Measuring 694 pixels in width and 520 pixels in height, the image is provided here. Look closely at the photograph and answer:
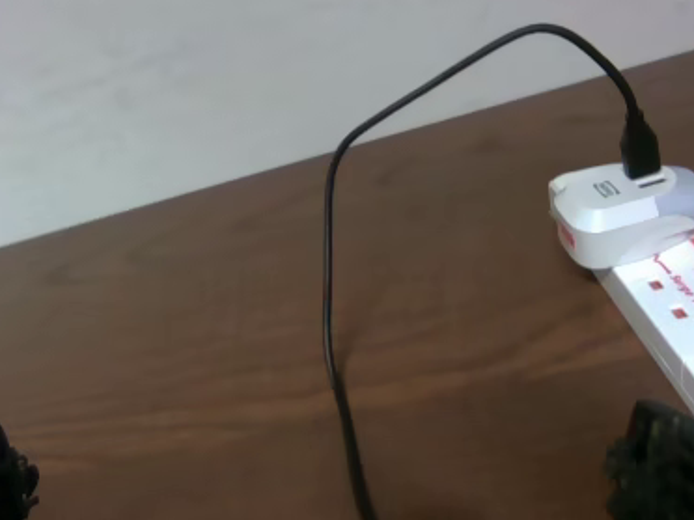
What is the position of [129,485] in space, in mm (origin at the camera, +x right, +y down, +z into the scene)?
(-118, 123, 324)

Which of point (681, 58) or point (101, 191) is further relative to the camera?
point (101, 191)

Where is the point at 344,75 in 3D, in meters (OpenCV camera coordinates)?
(-0.003, -0.177, 0.578)

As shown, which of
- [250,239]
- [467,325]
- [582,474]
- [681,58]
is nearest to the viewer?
[582,474]

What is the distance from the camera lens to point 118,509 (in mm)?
311

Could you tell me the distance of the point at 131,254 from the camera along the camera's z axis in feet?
1.81

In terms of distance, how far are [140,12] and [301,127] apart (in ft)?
0.61

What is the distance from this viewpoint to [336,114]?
23.59 inches

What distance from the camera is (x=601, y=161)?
1.510 feet

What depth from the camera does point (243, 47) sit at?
0.56 metres

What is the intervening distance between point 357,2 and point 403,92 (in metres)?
0.10

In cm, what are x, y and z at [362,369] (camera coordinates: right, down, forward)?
(0.8, 6.3, 35.0)

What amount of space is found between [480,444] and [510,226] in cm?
18.1

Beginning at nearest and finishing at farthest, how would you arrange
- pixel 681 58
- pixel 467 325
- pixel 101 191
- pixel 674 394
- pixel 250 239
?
1. pixel 674 394
2. pixel 467 325
3. pixel 250 239
4. pixel 681 58
5. pixel 101 191

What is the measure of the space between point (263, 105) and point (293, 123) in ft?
0.12

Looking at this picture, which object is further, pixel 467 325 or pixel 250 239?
pixel 250 239

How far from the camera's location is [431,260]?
1.369ft

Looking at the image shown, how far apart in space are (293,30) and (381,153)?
14.1 centimetres

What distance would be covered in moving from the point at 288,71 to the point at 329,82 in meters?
0.04

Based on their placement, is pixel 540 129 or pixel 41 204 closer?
pixel 540 129

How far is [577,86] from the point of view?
581 mm

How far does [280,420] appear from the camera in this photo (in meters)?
0.33

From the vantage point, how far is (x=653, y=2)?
0.56 m
